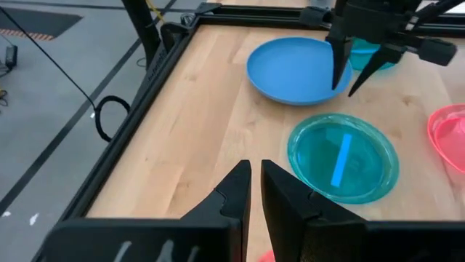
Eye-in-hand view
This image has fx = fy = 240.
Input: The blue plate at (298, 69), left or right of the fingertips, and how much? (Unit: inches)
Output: right by 4.7 in
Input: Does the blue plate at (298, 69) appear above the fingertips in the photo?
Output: yes
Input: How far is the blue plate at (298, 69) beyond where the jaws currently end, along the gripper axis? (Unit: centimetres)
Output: 40.2 cm
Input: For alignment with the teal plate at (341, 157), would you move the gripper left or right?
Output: right
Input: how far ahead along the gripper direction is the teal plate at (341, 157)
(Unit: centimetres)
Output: 22.8 cm
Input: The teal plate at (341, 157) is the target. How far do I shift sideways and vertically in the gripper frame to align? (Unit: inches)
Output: right by 6.0 in, down by 4.0 in
